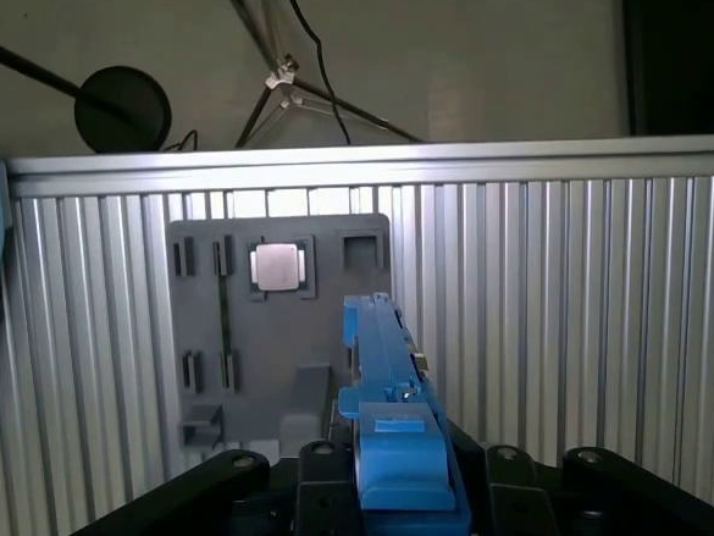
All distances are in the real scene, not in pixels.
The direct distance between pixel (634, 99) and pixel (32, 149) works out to 153.4 centimeters.
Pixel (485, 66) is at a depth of 124.4 centimeters.
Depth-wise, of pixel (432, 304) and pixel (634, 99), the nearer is pixel (432, 304).
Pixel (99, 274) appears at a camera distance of 45.4 centimeters.
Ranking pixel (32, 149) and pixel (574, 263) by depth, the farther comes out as pixel (32, 149).
